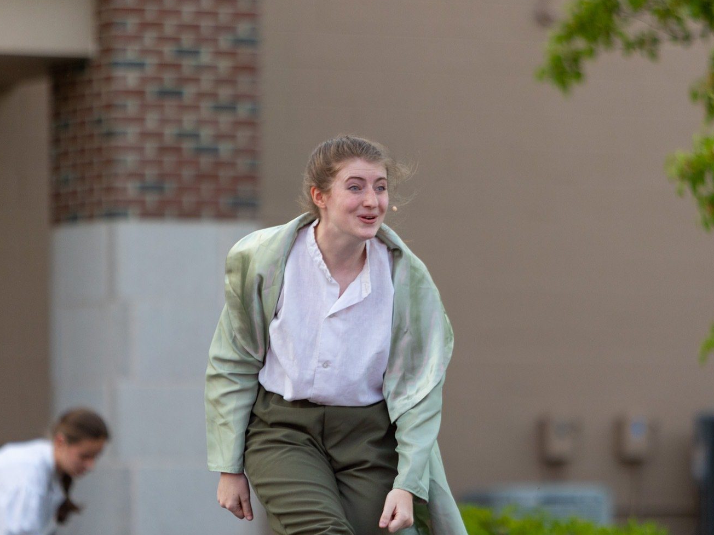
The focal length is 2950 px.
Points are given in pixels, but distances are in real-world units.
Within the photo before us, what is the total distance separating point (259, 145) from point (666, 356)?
16.8 ft

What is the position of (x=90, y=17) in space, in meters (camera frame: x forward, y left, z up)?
(18.13, 1.63, 1.53)

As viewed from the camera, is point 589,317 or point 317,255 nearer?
point 317,255

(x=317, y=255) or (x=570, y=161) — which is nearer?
(x=317, y=255)

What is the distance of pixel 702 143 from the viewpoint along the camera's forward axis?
13.3 metres

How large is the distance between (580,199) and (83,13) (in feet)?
17.4

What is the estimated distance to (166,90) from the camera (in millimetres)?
17901

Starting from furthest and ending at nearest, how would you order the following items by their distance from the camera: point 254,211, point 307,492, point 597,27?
point 254,211, point 597,27, point 307,492

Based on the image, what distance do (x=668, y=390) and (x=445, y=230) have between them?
93.4 inches

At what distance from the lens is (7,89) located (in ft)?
67.4

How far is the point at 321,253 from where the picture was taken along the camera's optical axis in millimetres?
8237

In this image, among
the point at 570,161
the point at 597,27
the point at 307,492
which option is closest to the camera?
the point at 307,492

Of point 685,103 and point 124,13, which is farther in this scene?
point 685,103

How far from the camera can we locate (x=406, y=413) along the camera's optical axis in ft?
26.4

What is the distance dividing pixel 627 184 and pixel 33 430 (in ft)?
16.6

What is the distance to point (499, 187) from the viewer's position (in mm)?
21672

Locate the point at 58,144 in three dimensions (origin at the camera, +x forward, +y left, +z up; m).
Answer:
(18.78, 1.89, 0.78)

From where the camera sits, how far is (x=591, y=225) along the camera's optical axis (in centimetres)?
2215

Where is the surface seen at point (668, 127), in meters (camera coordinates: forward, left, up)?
(22.43, -2.37, 1.07)

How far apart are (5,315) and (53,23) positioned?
306cm

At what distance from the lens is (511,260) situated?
21.7m

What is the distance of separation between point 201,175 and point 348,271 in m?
9.80

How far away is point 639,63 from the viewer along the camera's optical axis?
22.4 metres
